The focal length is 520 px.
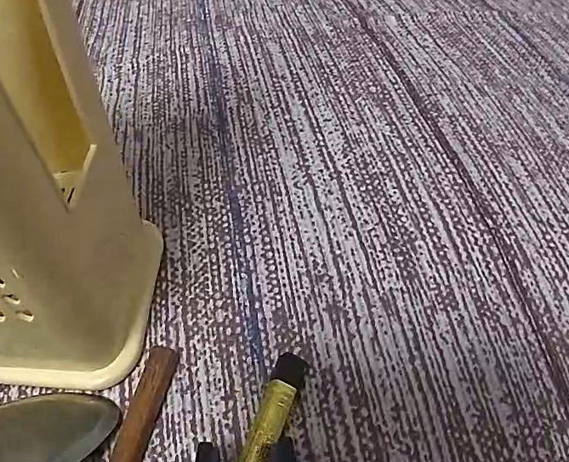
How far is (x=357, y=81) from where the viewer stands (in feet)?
0.744

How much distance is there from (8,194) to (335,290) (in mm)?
97

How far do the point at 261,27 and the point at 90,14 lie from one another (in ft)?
0.431

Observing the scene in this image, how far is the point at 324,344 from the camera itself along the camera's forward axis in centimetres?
14.3

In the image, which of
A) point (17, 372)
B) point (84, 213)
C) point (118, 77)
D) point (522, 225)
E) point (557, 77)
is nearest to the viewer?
point (84, 213)

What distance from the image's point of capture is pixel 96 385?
138 mm

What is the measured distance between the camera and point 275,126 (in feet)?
0.686

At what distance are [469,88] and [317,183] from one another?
0.301 feet

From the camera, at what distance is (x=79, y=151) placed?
0.128m

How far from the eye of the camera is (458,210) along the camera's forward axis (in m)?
0.170

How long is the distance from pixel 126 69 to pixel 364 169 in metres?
0.145

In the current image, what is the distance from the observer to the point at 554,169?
183mm

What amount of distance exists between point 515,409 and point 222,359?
0.271ft

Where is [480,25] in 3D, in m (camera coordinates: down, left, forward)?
(-0.116, -0.107, 0.260)

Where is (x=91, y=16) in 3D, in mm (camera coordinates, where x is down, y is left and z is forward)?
(-149, 125, 315)

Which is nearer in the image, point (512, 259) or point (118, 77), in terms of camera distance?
point (512, 259)

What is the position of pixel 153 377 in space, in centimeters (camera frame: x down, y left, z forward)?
(4.0, 3.6, 13.8)

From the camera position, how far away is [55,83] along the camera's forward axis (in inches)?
4.62

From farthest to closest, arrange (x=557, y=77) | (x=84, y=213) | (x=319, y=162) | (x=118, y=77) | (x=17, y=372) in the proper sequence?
(x=118, y=77), (x=557, y=77), (x=319, y=162), (x=17, y=372), (x=84, y=213)

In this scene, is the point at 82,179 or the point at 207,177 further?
the point at 207,177

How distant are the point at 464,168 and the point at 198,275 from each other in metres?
0.103

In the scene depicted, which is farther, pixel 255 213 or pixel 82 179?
pixel 255 213

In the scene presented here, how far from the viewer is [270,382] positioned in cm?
13.2
